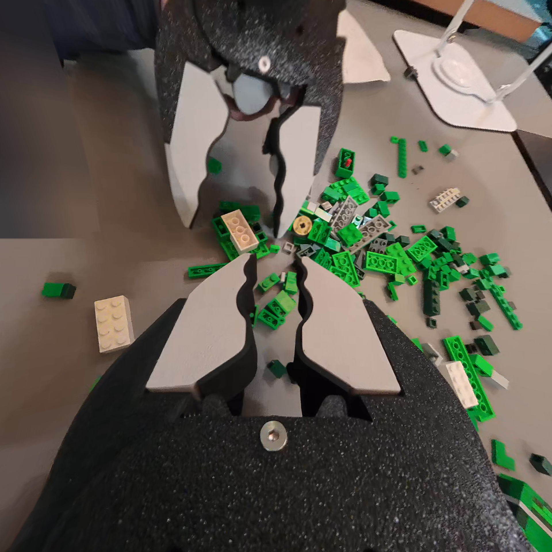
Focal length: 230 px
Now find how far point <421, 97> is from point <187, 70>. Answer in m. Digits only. 0.381
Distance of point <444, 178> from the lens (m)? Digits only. 0.289
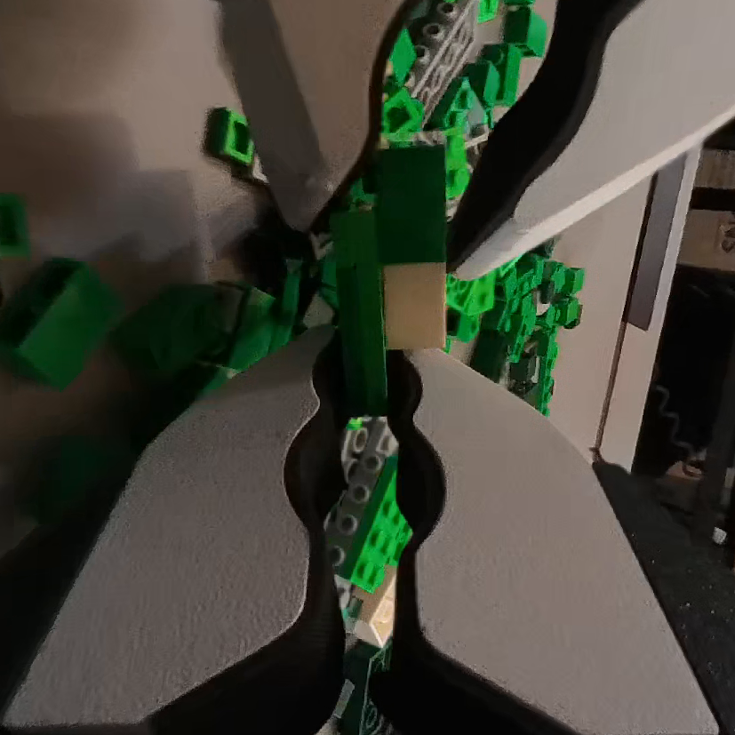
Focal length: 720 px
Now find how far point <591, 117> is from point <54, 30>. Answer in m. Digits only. 0.073
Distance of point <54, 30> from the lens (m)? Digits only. 0.100
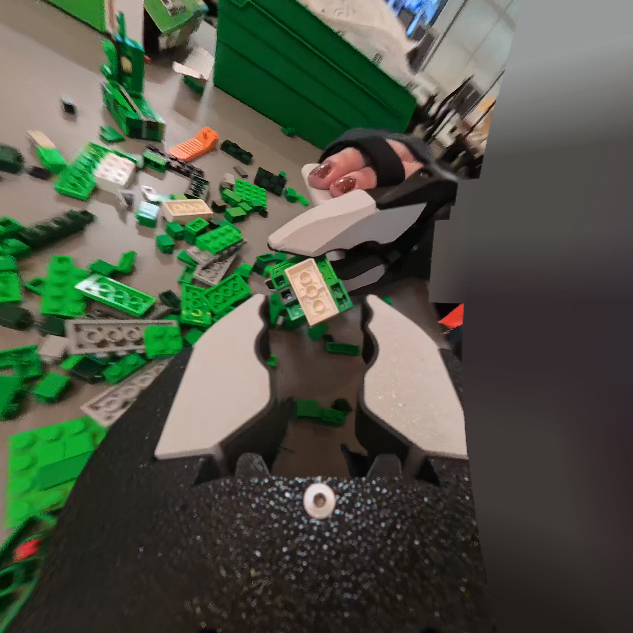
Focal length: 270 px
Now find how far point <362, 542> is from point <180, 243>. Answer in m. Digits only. 0.210
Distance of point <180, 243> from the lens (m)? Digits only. 0.198
